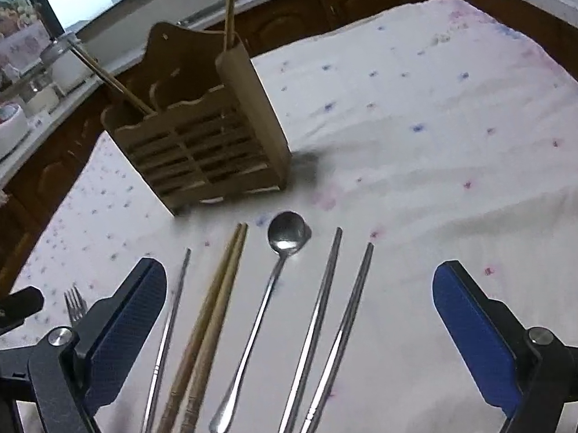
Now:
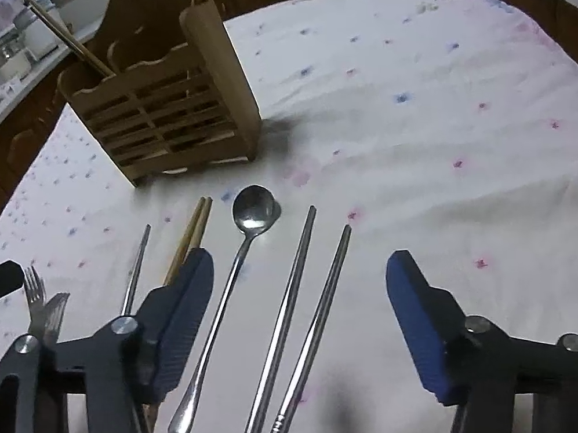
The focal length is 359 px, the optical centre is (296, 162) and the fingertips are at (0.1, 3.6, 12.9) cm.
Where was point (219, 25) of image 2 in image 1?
[249, 66]
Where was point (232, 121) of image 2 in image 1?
[264, 155]
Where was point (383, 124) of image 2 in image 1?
[401, 152]
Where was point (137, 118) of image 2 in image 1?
[177, 152]
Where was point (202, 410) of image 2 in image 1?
[240, 409]
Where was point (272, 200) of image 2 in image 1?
[303, 224]
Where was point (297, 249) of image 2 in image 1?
[325, 266]
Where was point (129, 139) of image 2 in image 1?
[169, 171]
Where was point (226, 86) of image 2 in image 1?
[259, 123]
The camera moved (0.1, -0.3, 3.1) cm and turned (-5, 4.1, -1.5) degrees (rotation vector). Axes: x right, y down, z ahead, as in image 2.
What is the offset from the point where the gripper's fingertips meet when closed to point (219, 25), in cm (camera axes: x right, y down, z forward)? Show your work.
Match in image 1: (249, 66)
Lens distortion: small
Without the rotation = (249, 66) rotated by (5, -4.1, 1.5) degrees = (224, 29)
Parallax in x = 224 − 219 = 5 px, too small to triangulate
Estimated depth ≈ 28.6 cm
Right of the camera ≈ -6.6 cm
Down from the camera ≈ -11.8 cm
Offset = (right, down, depth) − fingertips = (-6.6, -11.8, 28.6) − (0.1, 3.6, 12.9) = (-6.7, -15.4, 15.7) cm
Between the fingers? no
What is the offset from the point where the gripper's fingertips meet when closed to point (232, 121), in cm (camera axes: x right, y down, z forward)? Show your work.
Match in image 1: (264, 155)
Lens distortion: small
Without the rotation = (264, 155) rotated by (5, -4.1, 1.5) degrees = (238, 122)
Parallax in x = 238 − 232 = 6 px, too small to triangulate
Estimated depth ≈ 28.9 cm
Right of the camera = (x − centre x) × depth / focal length = (232 − 296) × 28.9 / 359 = -5.2 cm
Down from the camera = (y − centre y) × depth / focal length = (121 − 162) × 28.9 / 359 = -3.3 cm
Offset = (right, down, depth) − fingertips = (-5.2, -3.3, 28.9) − (0.1, 3.6, 12.9) = (-5.3, -6.9, 16.0) cm
Between the fingers? no
